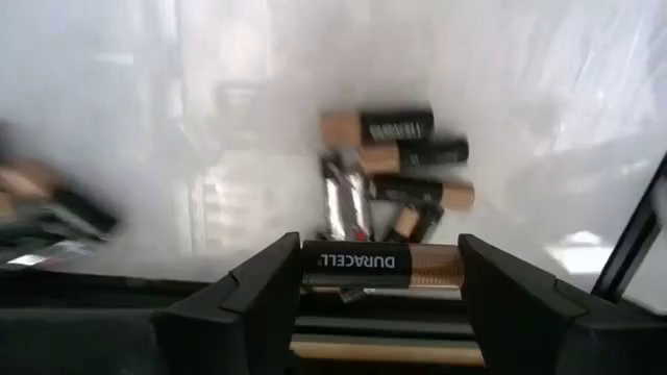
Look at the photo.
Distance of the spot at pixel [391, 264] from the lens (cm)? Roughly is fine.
Approx. 10 centimetres.

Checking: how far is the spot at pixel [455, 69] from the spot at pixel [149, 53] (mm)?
Approx. 132 millimetres.

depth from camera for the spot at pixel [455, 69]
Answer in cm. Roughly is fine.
Approx. 15 centimetres.

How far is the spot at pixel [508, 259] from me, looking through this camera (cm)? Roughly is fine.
Approx. 8 centimetres.

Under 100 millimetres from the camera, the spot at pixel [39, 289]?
No.

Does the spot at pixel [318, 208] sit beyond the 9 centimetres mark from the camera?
Yes.

